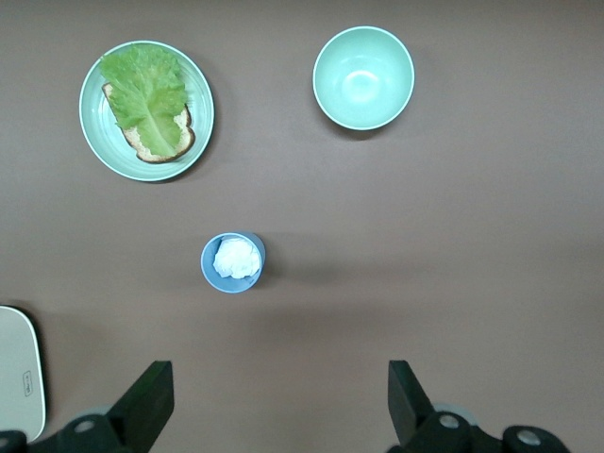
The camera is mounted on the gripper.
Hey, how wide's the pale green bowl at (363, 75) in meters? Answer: 0.135
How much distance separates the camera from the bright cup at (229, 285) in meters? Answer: 0.500
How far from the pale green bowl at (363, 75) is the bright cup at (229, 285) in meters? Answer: 0.353
